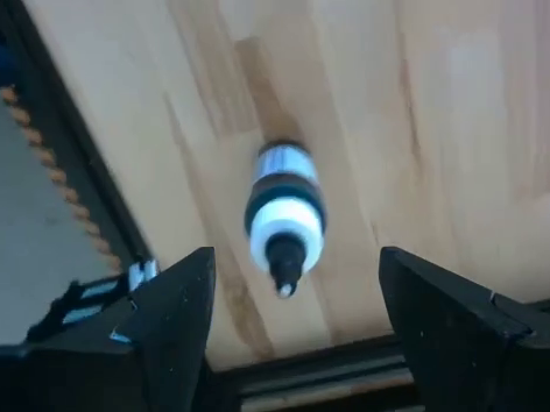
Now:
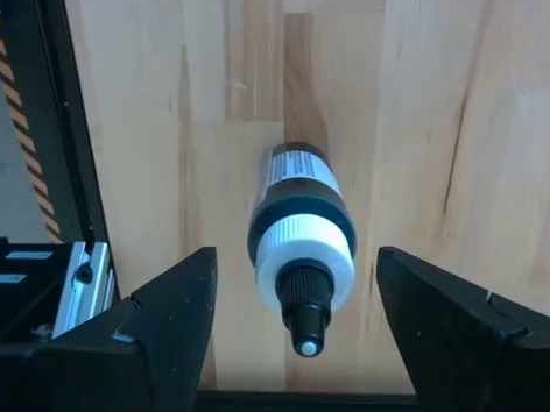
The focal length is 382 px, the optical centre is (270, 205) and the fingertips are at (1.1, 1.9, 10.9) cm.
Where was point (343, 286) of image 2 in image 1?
[315, 247]
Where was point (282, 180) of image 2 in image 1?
[261, 178]
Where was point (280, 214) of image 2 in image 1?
[261, 204]
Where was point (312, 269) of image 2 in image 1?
[287, 238]
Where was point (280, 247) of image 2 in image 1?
[263, 227]
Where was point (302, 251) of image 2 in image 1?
[279, 227]
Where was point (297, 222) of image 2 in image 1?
[273, 207]
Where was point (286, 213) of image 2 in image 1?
[265, 202]
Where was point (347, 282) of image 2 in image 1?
[318, 242]
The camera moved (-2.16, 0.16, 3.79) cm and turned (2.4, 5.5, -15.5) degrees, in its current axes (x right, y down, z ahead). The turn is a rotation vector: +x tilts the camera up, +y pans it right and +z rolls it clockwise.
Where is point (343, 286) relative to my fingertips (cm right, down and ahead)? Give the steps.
In image 1: (315, 247)
Lens distortion: small
Corrected for the turn = (315, 247) rotated by (-2.4, -5.5, 15.5) degrees = (264, 268)
Parallax in x = 264 - 343 = -79 px
Pixels from centre = 264 - 270 = -6 px
Depth = (focal length * move right - pixels from centre * move ahead) / parallax = (382 * (-2.16) - (-6) * 3.79) / (-79) = (-825.12 - (-22.74)) / (-79) = -802.38 / (-79) = 10.2 cm
Right of the camera = (x - centre x) * depth / focal length = (343 - 270) * 10.2 / 382 = 1.9 cm
Down from the camera = (y - centre y) * depth / focal length = (286 - 205) * 10.2 / 382 = 2.2 cm
From the fingertips = (right, down, depth) - fingertips = (1.9, 2.2, 10.2) - (1.1, 1.9, 10.9) = (0.8, 0.3, -0.7) cm
If I closed now, would that point be between the fingertips? yes
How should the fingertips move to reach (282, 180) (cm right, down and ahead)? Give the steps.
In image 1: (261, 178)
Lens distortion: small
Corrected for the turn = (261, 178) rotated by (-2.4, -5.5, 15.5) degrees = (230, 187)
Parallax in x = 230 - 282 = -52 px
Pixels from centre = 230 - 270 = -40 px
Depth = (focal length * move right - pixels from centre * move ahead) / parallax = (382 * (-2.16) - (-40) * 3.79) / (-52) = (-825.12 - (-151.6)) / (-52) = -673.52 / (-52) = 13.0 cm
Right of the camera = (x - centre x) * depth / focal length = (282 - 270) * 13.0 / 382 = 0.4 cm
Down from the camera = (y - centre y) * depth / focal length = (180 - 205) * 13.0 / 382 = -0.9 cm
From the fingertips = (right, down, depth) - fingertips = (0.4, -0.9, 13.0) - (1.1, 1.9, 10.9) = (-0.7, -2.8, 2.1) cm
If I closed now, would that point be between the fingertips? no
